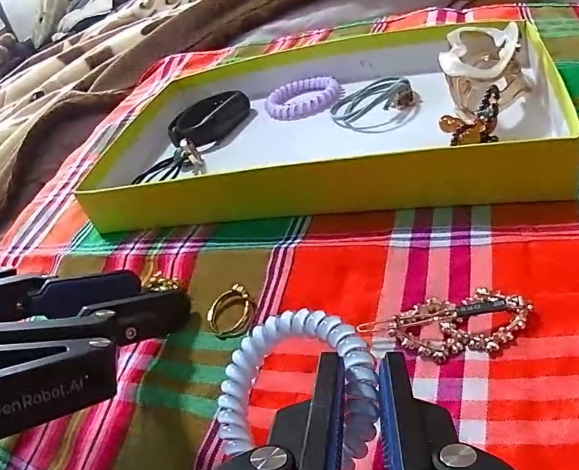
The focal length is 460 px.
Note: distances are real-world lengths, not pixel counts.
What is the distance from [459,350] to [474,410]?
0.02 m

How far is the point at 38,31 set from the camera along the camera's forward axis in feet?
6.60

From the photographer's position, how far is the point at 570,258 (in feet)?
0.50

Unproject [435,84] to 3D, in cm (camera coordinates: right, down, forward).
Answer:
(9.3, -10.0, 28.0)

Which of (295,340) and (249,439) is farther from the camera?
(295,340)

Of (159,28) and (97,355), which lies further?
(159,28)

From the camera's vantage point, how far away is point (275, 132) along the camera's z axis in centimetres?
29.6

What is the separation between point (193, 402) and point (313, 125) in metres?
0.18

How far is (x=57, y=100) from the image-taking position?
548 millimetres

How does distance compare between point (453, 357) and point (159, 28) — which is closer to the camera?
point (453, 357)

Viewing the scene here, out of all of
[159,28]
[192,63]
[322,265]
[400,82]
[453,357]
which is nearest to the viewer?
[453,357]

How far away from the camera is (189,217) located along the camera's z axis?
9.81 inches

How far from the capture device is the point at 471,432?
126 millimetres

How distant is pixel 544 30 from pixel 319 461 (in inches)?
14.25

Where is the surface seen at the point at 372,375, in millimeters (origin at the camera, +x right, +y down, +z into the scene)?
(22, 38, 120)

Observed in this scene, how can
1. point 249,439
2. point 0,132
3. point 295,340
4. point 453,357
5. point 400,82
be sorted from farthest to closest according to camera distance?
1. point 0,132
2. point 400,82
3. point 295,340
4. point 453,357
5. point 249,439

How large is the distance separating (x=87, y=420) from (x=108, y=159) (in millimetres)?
181

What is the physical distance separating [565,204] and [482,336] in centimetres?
7.9

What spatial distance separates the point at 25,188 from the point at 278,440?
56.8 cm

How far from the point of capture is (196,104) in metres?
0.35

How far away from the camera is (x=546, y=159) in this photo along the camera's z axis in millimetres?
165

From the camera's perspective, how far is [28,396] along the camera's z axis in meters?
0.11

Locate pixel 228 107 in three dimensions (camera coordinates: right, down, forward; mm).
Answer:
(-44, -89, 315)
